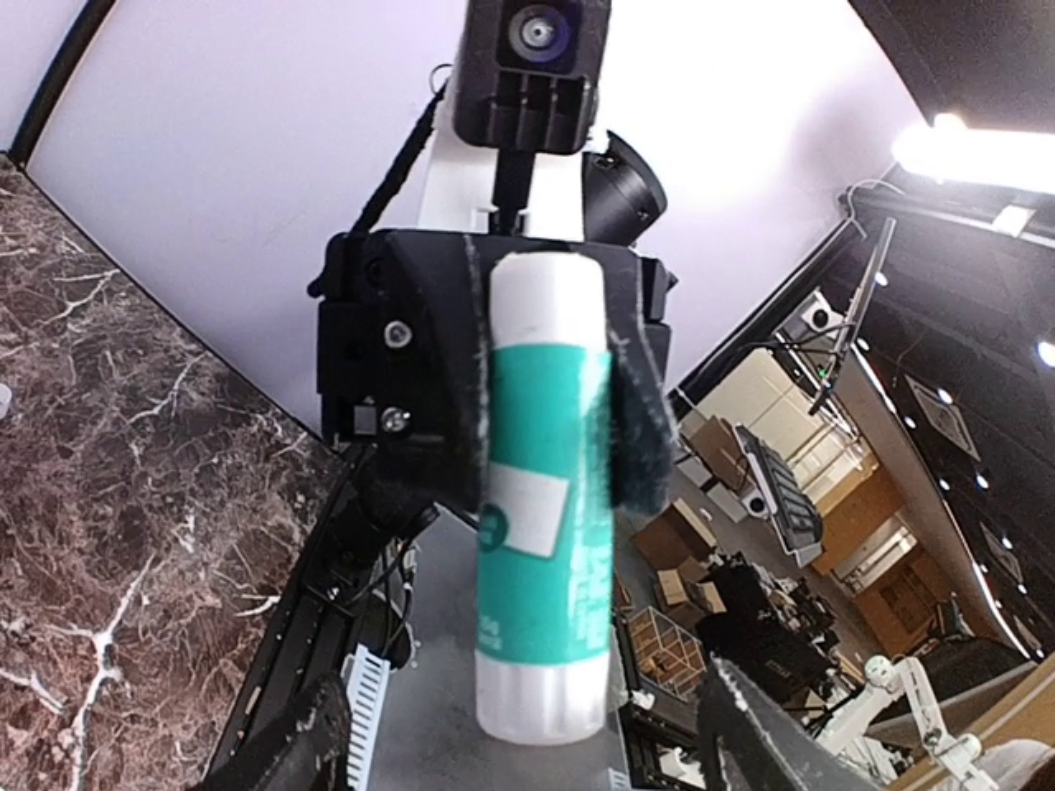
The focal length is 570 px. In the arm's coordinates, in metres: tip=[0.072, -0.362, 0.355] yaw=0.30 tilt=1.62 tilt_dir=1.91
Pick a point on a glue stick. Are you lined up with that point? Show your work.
Glue stick: pixel (544, 569)
Where the gripper would land if lowered straight down: (527, 697)
Error right in the image ≈ -0.018 m, after correcting for the viewing angle (in raw pixels, the point is right of the landing spot)
Error up in the image ≈ 0.002 m
Image right, in the arm's axes = (cos(yaw), sin(yaw)) = (cos(0.30), sin(0.30)) = (0.955, 0.296)
Image up, in the arm's axes = (-sin(yaw), cos(yaw)) = (-0.296, 0.955)
Move = error right × image right + error up × image up = -0.018 × (0.955, 0.296) + 0.002 × (-0.296, 0.955) = (-0.018, -0.003) m
Target = tip + move = (0.072, -0.362) + (-0.018, -0.003) = (0.054, -0.365) m
Length of the move = √((-0.018)² + (-0.003)²) = 0.018 m
Lined up (within 0.02 m)? 0.018 < 0.02, so yes
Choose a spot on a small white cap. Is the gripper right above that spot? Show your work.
Small white cap: pixel (548, 295)
Where the gripper would land if lowered straight down: (527, 697)
Error right in the image ≈ -0.043 m, after correcting for the viewing angle (in raw pixels, the point is right of the landing spot)
Error up in the image ≈ 0.024 m
Image right, in the arm's axes = (cos(yaw), sin(yaw)) = (cos(0.30), sin(0.30)) = (0.955, 0.296)
Image up, in the arm's axes = (-sin(yaw), cos(yaw)) = (-0.296, 0.955)
Move = error right × image right + error up × image up = -0.043 × (0.955, 0.296) + 0.024 × (-0.296, 0.955) = (-0.048, 0.010) m
Target = tip + move = (0.072, -0.362) + (-0.048, 0.010) = (0.024, -0.352) m
Length of the move = √((-0.048)² + 0.010²) = 0.049 m
Lined up (within 0.02 m)? 0.049 ≥ 0.02, so no
